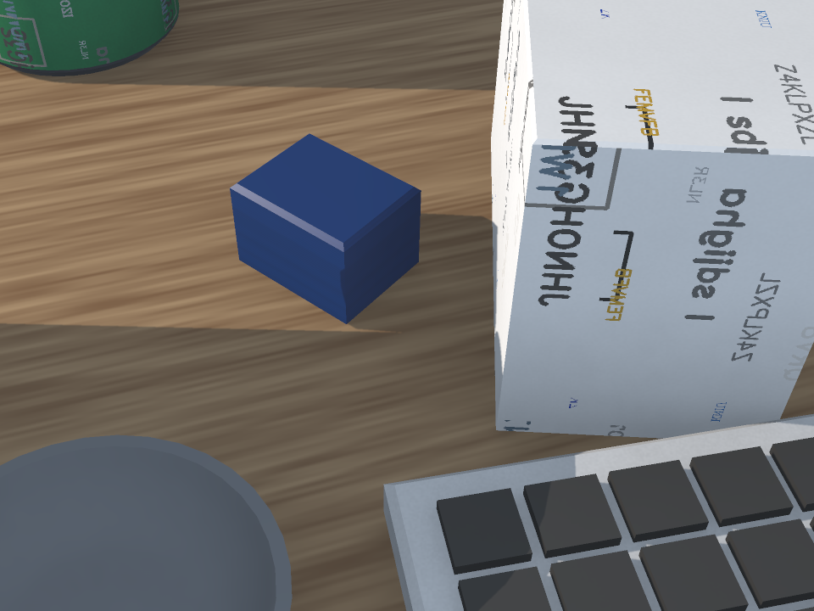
Judge whether the block @ (327, 226) lies more than 11 cm away from the camera. (yes/no) yes
what depth is pixel (542, 300) at The distance from the camera to pixel (542, 300) is 21.8 cm.
Could you estimate how far pixel (506, 216) is from the camera? Looking through the camera, pixel (506, 216) is about 24.7 cm away.
Work out how far pixel (712, 249) is from the camera's viewpoint. Pixel (712, 249) lies at roughly 20.6 cm from the camera.
Find the depth of pixel (213, 532). Along the camera's viewing axis, pixel (213, 532) is 21.9 cm out.
